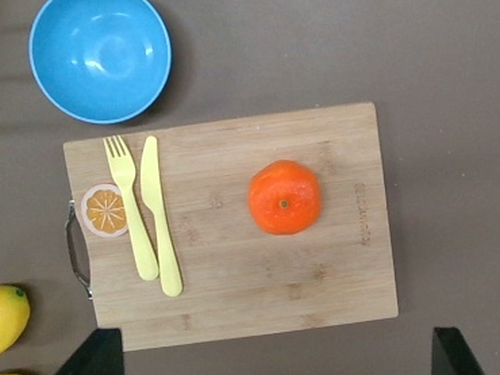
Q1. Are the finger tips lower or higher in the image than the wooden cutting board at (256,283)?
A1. Lower

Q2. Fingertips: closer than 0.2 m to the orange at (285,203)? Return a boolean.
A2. False

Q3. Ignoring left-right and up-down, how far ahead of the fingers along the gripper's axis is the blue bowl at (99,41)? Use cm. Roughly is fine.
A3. 38 cm

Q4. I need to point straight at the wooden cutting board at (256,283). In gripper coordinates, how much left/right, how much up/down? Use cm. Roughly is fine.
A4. Left: 5 cm / down: 13 cm

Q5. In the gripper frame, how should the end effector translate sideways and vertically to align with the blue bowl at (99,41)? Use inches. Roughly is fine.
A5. Left: 8 in / up: 5 in

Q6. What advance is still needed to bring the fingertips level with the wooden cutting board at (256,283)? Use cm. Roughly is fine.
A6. 39 cm

